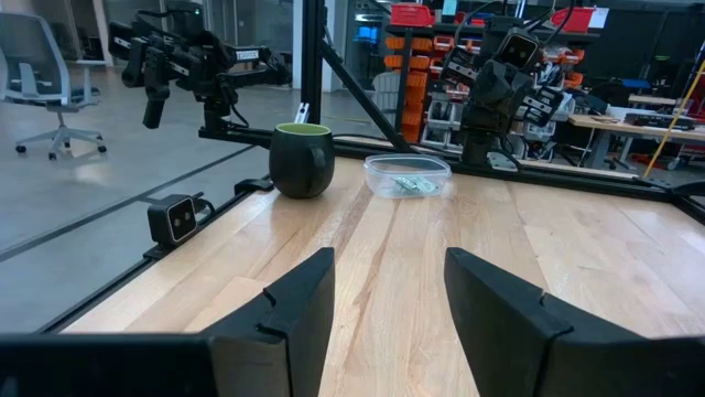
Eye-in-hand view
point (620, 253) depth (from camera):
0.47m
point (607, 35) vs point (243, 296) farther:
point (607, 35)
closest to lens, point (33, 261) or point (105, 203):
point (33, 261)
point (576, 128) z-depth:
2.49m
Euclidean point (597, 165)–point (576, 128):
0.33m
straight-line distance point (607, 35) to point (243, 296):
4.51m
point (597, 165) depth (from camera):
2.33m
